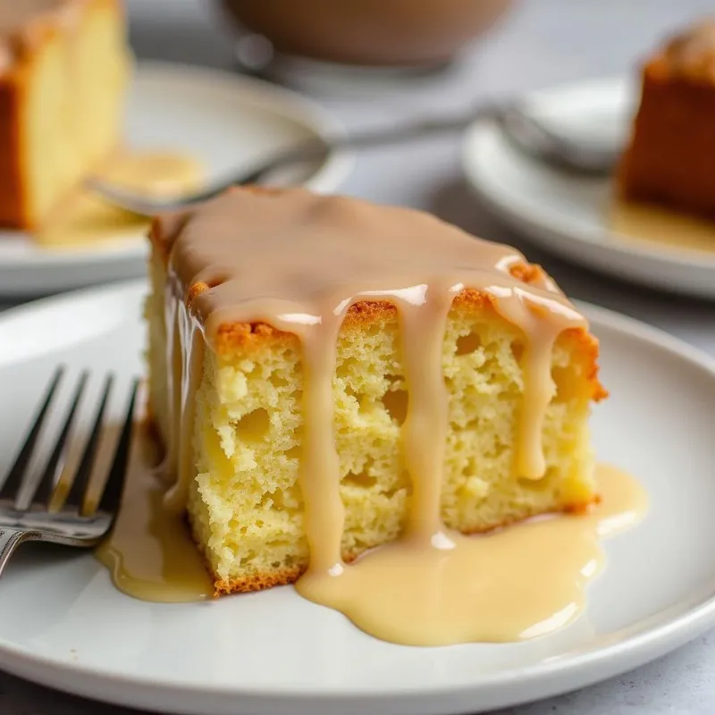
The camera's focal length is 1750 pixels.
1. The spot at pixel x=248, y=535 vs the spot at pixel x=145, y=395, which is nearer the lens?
The spot at pixel x=248, y=535.
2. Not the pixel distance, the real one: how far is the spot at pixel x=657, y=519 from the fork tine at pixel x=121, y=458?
10.7 cm.
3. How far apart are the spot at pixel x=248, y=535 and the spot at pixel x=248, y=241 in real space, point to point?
5.8 cm.
